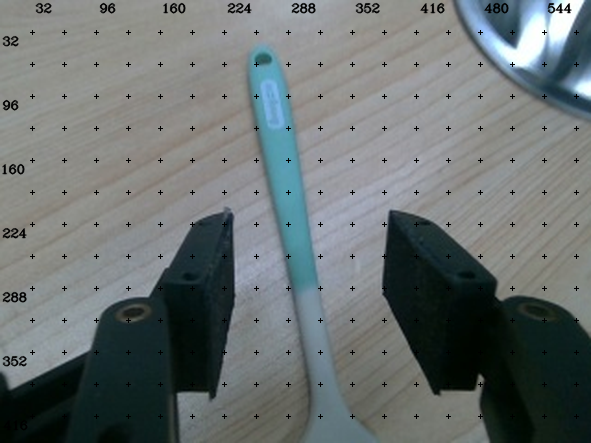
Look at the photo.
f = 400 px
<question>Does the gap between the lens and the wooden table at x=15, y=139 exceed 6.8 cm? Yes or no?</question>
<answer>yes</answer>
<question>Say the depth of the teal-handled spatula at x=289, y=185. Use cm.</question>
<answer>15.2</answer>
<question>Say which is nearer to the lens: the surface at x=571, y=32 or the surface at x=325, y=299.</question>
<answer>surface at x=325, y=299</answer>
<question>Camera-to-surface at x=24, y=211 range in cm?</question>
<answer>14.8</answer>
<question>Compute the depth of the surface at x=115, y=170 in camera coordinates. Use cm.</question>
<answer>15.7</answer>
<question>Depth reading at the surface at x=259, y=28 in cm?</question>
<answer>18.6</answer>
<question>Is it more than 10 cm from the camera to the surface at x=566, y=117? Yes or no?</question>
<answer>yes</answer>
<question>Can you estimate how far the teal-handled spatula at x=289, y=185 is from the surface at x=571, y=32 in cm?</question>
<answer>15.0</answer>
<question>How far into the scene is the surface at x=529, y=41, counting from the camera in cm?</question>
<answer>18.6</answer>
